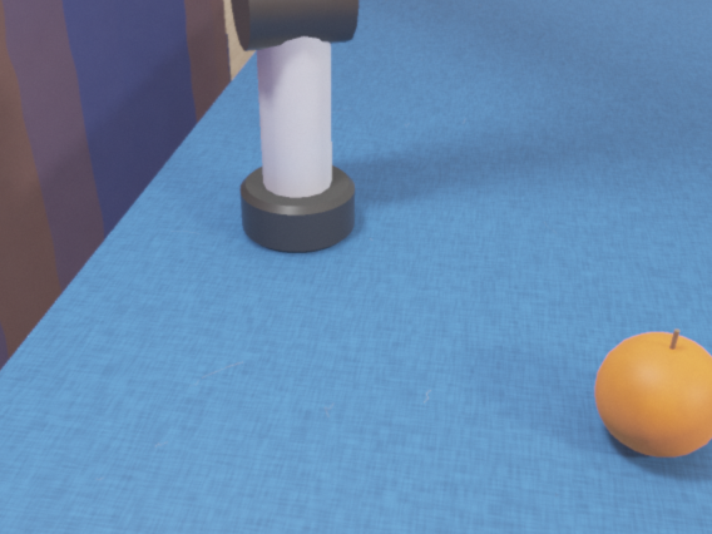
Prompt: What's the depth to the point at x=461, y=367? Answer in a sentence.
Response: In camera coordinates, the point at x=461, y=367 has a depth of 462 millimeters.

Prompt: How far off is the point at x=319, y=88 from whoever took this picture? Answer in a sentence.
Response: The range from the camera to the point at x=319, y=88 is 518 millimeters.

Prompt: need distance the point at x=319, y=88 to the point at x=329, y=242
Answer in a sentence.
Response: The point at x=329, y=242 lies at a distance from the point at x=319, y=88 of about 101 millimeters.

